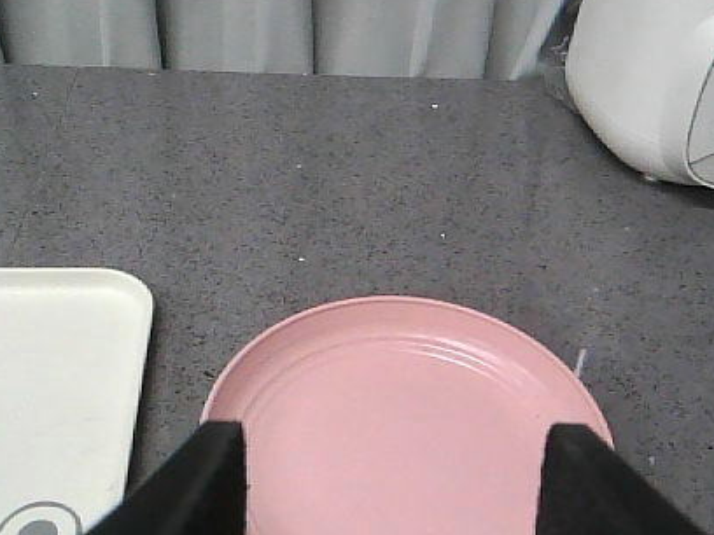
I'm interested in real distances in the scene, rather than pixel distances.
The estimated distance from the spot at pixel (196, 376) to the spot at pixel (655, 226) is 34 cm.
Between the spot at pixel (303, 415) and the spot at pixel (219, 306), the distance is 11 cm.
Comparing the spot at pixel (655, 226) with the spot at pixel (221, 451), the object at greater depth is the spot at pixel (655, 226).
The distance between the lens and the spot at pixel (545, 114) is 74 cm.
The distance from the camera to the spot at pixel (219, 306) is 52 cm.
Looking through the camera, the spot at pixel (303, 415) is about 44 cm away.
